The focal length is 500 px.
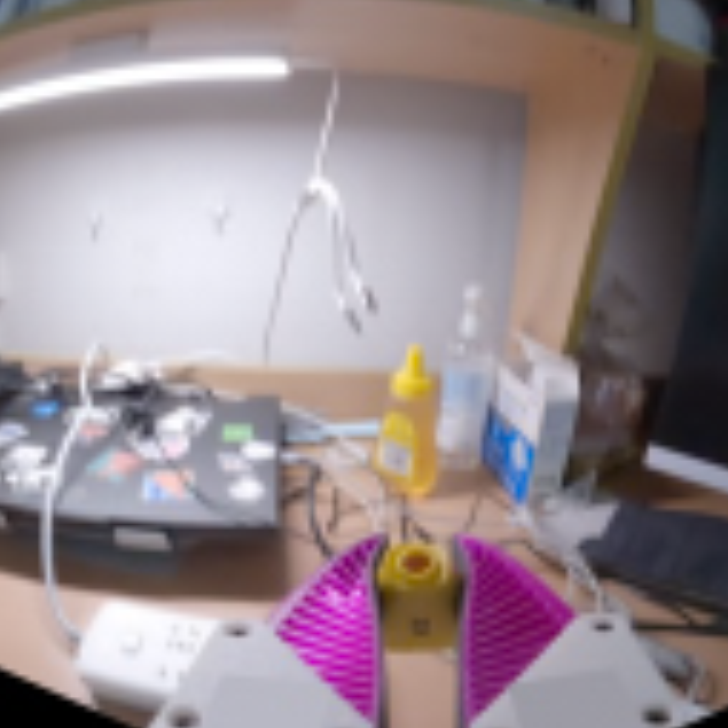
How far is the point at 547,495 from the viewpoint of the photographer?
0.48m

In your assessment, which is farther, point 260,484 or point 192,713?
point 260,484

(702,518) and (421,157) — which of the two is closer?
(702,518)

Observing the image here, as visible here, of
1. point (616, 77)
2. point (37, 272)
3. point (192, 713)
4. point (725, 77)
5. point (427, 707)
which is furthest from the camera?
point (37, 272)

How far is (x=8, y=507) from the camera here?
314 mm

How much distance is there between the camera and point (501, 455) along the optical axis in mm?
528

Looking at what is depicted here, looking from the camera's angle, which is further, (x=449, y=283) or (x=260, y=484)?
(x=449, y=283)

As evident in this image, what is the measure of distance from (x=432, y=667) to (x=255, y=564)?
0.557 ft

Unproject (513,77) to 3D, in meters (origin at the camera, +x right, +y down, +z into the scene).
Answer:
(0.163, -0.324, 0.482)

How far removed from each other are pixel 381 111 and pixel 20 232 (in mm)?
623

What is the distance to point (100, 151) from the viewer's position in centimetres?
64.7

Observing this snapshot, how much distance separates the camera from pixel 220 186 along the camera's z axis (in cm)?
69.1

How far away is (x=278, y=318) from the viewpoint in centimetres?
76.4

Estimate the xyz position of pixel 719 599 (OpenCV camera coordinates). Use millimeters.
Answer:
(278, 195, 291)

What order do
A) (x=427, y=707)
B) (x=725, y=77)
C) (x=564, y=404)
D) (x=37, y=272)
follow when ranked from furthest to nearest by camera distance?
(x=37, y=272) > (x=564, y=404) > (x=725, y=77) > (x=427, y=707)

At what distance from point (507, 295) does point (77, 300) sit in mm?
708

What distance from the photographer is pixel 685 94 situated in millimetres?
391

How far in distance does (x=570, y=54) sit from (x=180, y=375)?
22.14 inches

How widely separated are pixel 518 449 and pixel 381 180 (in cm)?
44.4

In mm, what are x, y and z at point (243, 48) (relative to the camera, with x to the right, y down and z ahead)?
(-129, -315, 424)

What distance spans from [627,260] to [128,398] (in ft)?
2.49

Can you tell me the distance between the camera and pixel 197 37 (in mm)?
370

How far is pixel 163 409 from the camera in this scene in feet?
1.70
